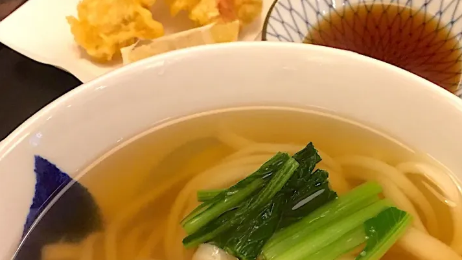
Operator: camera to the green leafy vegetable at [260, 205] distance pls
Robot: 11.3 inches
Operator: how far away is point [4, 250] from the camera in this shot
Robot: 10.5 inches
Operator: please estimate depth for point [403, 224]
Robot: 11.3 inches
